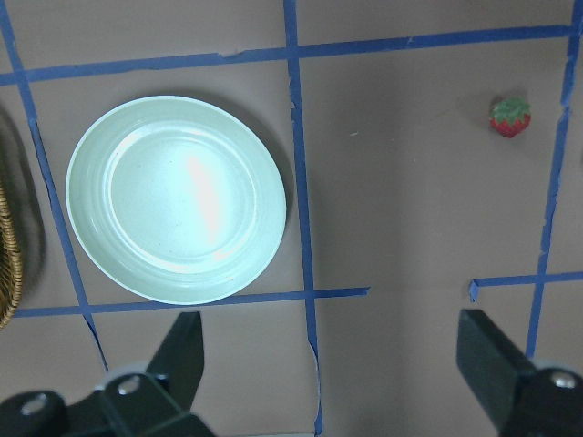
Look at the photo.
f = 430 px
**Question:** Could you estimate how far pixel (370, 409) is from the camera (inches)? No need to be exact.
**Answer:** 20 inches.

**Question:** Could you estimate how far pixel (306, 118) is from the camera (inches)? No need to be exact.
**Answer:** 15 inches.

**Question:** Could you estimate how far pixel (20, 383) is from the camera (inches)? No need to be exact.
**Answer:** 19 inches.

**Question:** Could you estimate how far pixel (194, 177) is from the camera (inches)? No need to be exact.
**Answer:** 15 inches.

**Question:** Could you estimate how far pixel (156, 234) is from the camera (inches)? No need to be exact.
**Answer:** 16 inches.

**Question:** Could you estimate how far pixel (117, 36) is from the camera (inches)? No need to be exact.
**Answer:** 14 inches.

